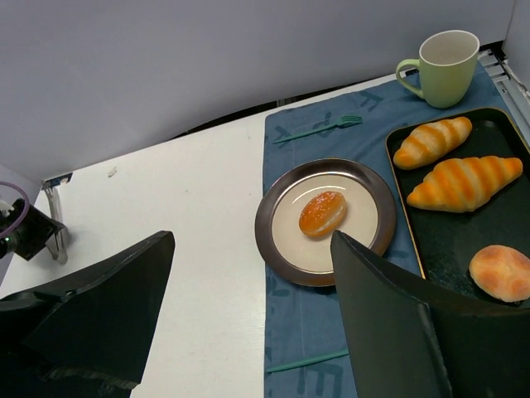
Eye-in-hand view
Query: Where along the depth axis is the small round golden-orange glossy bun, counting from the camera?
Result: Roughly 48.8 cm.
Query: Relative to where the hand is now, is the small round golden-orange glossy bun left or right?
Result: Right.
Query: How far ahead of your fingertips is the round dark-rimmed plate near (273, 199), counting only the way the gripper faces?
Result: Roughly 28.3 cm.
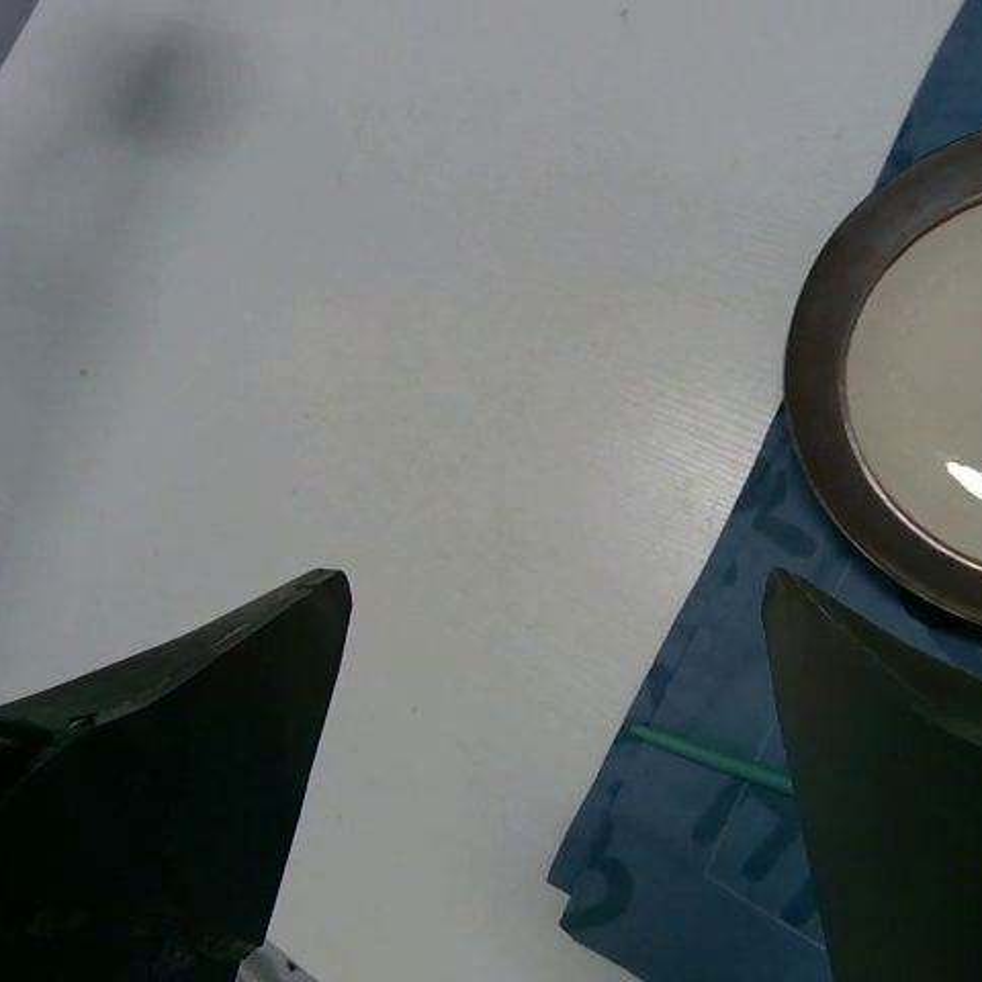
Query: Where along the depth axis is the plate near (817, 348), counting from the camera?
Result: Roughly 35.3 cm.
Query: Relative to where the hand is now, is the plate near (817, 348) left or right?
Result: Right.
